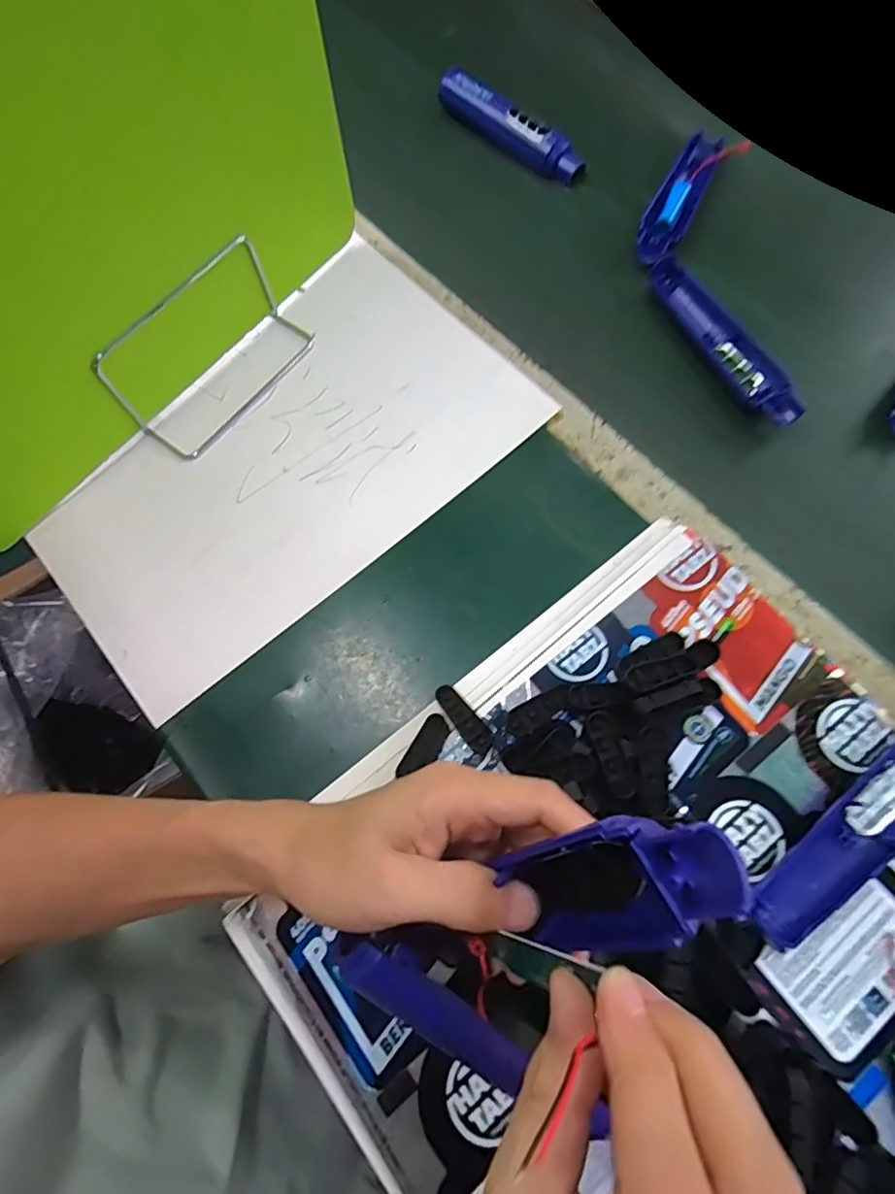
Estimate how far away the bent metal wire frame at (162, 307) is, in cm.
42.6
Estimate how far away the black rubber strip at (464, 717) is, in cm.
35.3
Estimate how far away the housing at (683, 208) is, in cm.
50.7
